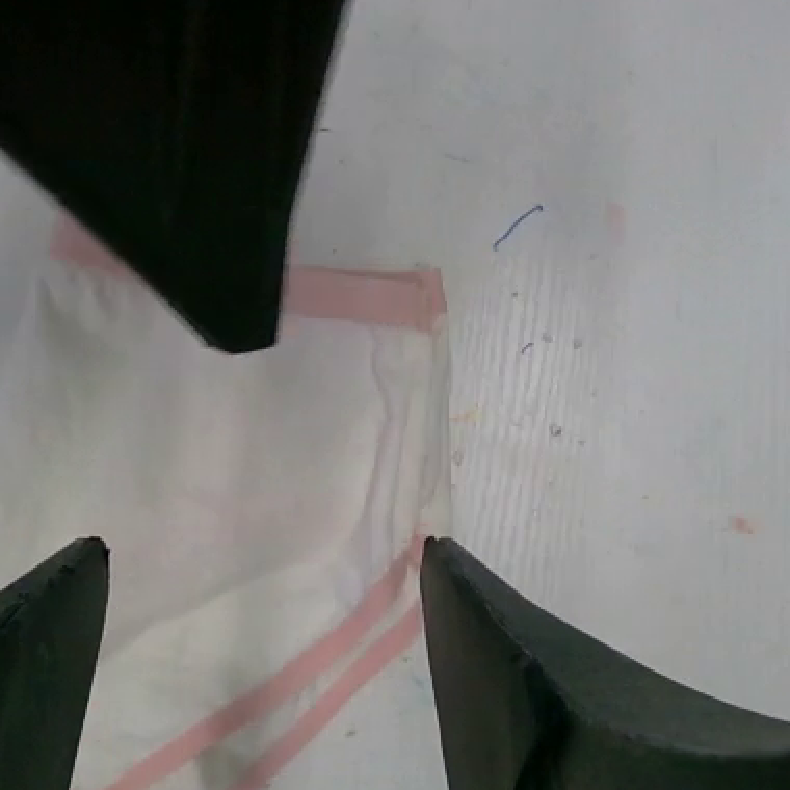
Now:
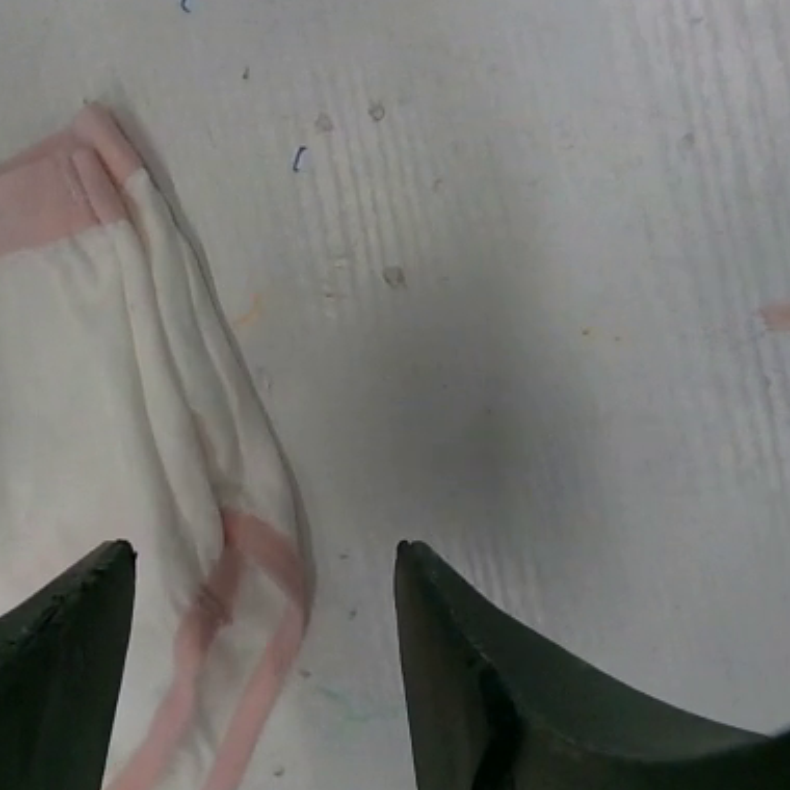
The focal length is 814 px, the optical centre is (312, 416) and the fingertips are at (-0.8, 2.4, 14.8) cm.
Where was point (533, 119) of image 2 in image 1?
[651, 380]
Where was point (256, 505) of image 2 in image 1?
[429, 527]
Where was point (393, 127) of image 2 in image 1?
[582, 355]
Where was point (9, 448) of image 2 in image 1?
[279, 433]
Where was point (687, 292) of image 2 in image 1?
[699, 494]
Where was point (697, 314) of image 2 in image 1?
[702, 508]
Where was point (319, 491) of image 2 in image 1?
[471, 533]
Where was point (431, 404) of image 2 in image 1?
[552, 506]
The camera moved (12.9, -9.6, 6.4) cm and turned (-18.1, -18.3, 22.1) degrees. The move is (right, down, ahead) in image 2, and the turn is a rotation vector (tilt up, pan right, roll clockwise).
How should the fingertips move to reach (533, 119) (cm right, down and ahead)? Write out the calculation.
Same point in image 1: (651, 380)
Lens distortion: small
Corrected for the turn = (651, 380) rotated by (18.1, 18.3, -22.1) degrees = (959, -163)
Parallax in x = 959 − 533 = 426 px
Pixels from centre = 959 − 312 = 647 px
Depth = (focal length × move right − pixels from centre × move ahead) ÷ parallax = (814 × 12.9 − 647 × 6.4) ÷ 426 = (10500.6 − 4140.8) ÷ 426 = 6359.8 ÷ 426 = 14.9 cm
Right of the camera = (x − centre x) × depth ÷ focal length = (533 − 312) × 14.9 ÷ 814 = 4.0 cm
Down from the camera = (y − centre y) × depth ÷ focal length = (119 − 416) × 14.9 ÷ 814 = -5.4 cm
From the fingertips = (right, down, depth) − fingertips = (4.0, -5.4, 14.9) − (-0.8, 2.4, 14.8) = (4.8, -7.8, 0.1) cm
If I closed now, would that point be between the fingertips? no
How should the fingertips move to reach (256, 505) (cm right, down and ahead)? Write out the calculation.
Same point in image 1: (429, 527)
Lens distortion: small
Corrected for the turn = (429, 527) rotated by (18.1, 18.3, -22.1) degrees = (703, 155)
Parallax in x = 703 − 256 = 447 px
Pixels from centre = 703 − 312 = 391 px
Depth = (focal length × move right − pixels from centre × move ahead) ÷ parallax = (814 × 12.9 − 391 × 6.4) ÷ 447 = (10500.6 − 2502.4) ÷ 447 = 7998.2 ÷ 447 = 17.9 cm
Right of the camera = (x − centre x) × depth ÷ focal length = (256 − 312) × 17.9 ÷ 814 = -1.2 cm
Down from the camera = (y − centre y) × depth ÷ focal length = (505 − 416) × 17.9 ÷ 814 = 2.0 cm
From the fingertips = (right, down, depth) − fingertips = (-1.2, 2.0, 17.9) − (-0.8, 2.4, 14.8) = (-0.4, -0.4, 3.1) cm
If I closed now, would that point be between the fingertips? no
